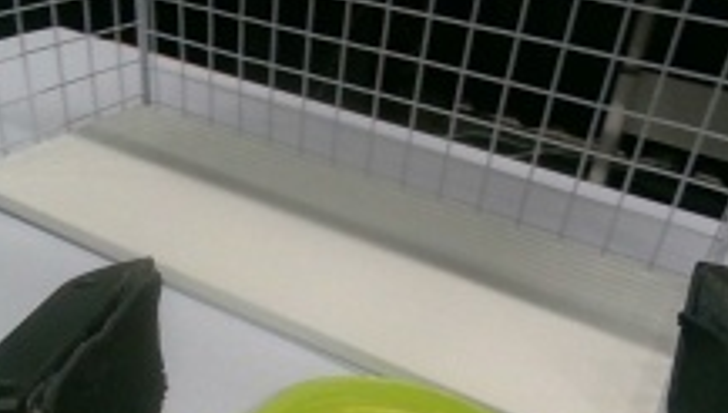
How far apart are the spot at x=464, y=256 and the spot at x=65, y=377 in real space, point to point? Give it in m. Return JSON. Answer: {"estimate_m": 0.338}
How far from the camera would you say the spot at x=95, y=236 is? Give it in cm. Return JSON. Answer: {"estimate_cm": 38.1}
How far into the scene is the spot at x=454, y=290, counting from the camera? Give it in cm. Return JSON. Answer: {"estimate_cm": 36.6}
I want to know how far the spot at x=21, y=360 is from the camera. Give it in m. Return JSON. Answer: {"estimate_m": 0.070}
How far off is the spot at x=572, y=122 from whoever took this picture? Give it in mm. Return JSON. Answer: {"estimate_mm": 2145}
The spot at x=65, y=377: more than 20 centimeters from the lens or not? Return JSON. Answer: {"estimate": false}
